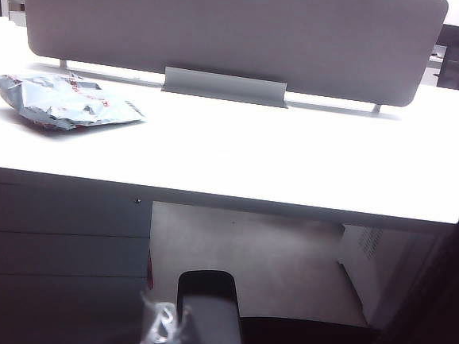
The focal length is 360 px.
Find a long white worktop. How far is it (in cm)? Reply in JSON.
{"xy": [229, 156], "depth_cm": 66.5}
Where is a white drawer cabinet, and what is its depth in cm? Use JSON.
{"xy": [54, 262], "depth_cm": 90.6}
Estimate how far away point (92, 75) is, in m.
1.062
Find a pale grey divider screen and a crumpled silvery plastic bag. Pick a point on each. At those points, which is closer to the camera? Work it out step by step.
Pale grey divider screen: at (229, 40), depth ≈ 107.2 cm
Crumpled silvery plastic bag: at (65, 102), depth ≈ 69.4 cm
Comparison: 69.4 < 107.2
Answer: crumpled silvery plastic bag
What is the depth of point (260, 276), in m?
1.485
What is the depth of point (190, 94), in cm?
103.2
